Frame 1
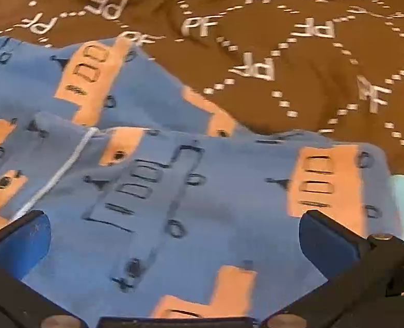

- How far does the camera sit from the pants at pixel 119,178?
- 215 mm
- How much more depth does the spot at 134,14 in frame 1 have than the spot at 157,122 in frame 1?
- 89 mm
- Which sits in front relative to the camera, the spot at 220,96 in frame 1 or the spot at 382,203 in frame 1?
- the spot at 382,203 in frame 1
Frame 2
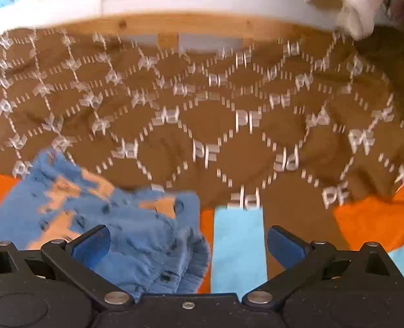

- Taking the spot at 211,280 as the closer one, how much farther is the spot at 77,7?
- 349 mm
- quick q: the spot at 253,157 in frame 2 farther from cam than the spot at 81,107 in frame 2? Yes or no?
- no
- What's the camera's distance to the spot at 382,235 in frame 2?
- 184 mm
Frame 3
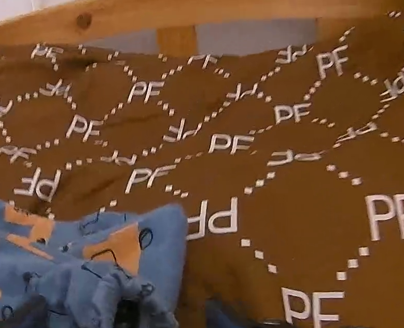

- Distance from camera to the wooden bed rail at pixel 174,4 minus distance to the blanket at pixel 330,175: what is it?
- 214 mm
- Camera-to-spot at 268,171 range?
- 243 mm
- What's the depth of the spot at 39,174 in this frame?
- 295 mm
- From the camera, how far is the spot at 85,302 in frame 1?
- 158 mm
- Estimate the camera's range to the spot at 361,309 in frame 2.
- 44 mm
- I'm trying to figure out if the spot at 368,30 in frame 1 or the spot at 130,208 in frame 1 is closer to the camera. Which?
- the spot at 130,208 in frame 1
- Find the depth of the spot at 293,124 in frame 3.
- 332 mm
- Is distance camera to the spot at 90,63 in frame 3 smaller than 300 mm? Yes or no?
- no
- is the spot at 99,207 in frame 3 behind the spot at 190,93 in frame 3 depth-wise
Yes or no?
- no
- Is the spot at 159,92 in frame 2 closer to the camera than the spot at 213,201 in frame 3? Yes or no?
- no
